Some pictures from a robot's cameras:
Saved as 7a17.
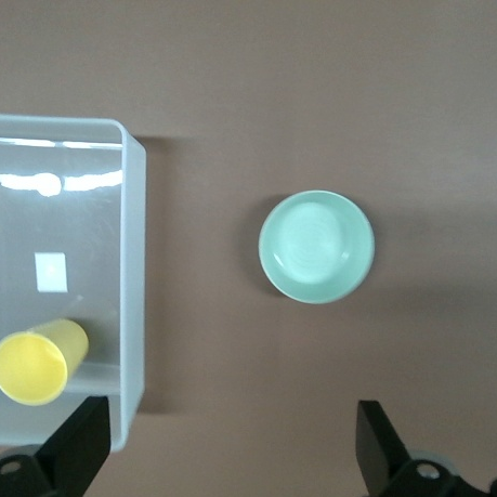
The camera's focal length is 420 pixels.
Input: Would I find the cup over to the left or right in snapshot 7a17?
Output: left
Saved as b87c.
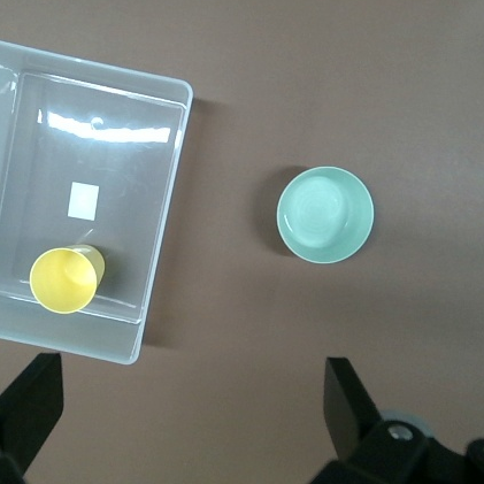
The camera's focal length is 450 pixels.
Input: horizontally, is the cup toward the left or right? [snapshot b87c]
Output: left
